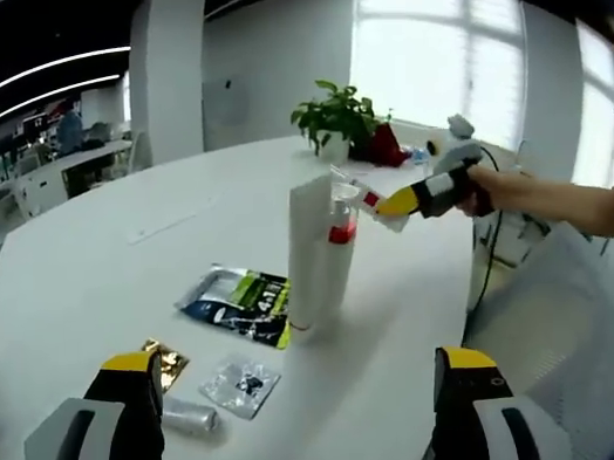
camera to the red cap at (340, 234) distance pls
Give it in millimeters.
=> 237 mm
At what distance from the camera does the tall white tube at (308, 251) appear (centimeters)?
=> 20.0 cm
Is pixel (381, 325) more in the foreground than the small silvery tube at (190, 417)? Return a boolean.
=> false
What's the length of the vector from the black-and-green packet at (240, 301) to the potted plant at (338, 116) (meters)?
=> 0.833 m
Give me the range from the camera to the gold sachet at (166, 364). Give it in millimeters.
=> 216 mm
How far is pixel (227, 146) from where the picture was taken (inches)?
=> 129.4 in
